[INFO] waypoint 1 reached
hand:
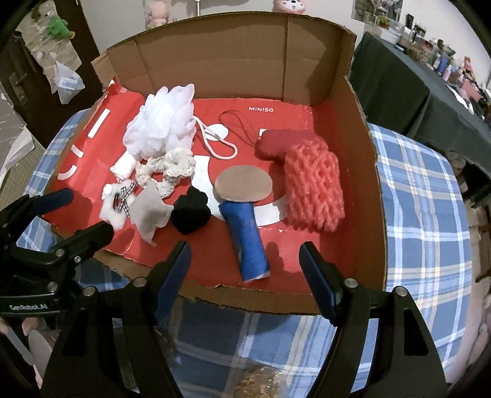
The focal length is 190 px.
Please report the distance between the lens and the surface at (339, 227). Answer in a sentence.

Seen from the camera, the surface at (339, 227) lies at a depth of 0.153 m.

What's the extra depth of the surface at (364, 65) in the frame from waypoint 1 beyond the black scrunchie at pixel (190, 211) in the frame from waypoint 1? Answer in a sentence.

Along the viewing axis, the surface at (364, 65) in the frame from waypoint 1 lies beyond the black scrunchie at pixel (190, 211) in the frame from waypoint 1 by 0.514 m.

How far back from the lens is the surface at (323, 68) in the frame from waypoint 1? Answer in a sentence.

The surface at (323, 68) in the frame from waypoint 1 lies at roughly 0.189 m from the camera.

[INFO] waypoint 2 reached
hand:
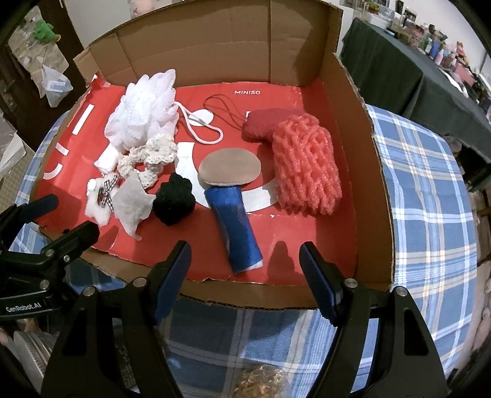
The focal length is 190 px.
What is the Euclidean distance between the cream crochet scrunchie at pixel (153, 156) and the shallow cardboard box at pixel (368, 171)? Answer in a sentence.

As the crow flies, the cream crochet scrunchie at pixel (153, 156) to the shallow cardboard box at pixel (368, 171) is 0.169 m.

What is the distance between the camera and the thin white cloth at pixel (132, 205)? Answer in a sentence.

From where the picture was taken, the thin white cloth at pixel (132, 205) is about 0.146 m away.

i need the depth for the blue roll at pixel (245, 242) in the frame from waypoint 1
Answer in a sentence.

Looking through the camera, the blue roll at pixel (245, 242) in the frame from waypoint 1 is about 0.153 m away.

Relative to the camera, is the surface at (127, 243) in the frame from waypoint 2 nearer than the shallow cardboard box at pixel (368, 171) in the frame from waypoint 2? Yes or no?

No

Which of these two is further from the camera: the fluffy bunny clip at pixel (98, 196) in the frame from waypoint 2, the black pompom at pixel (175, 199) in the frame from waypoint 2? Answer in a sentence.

When the fluffy bunny clip at pixel (98, 196) in the frame from waypoint 2 and the black pompom at pixel (175, 199) in the frame from waypoint 2 are compared by camera distance, the farther is the fluffy bunny clip.

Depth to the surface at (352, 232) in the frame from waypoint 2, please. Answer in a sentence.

The range from the camera to the surface at (352, 232) in the frame from waypoint 2 is 0.120 m.

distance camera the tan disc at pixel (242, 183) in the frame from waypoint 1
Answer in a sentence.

The tan disc at pixel (242, 183) in the frame from waypoint 1 appears at a camera distance of 0.174 m.

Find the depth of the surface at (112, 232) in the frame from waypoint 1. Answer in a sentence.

The surface at (112, 232) in the frame from waypoint 1 sits 0.113 m from the camera.

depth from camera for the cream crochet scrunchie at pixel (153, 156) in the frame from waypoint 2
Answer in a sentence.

The cream crochet scrunchie at pixel (153, 156) in the frame from waypoint 2 has a depth from the camera of 0.152 m.

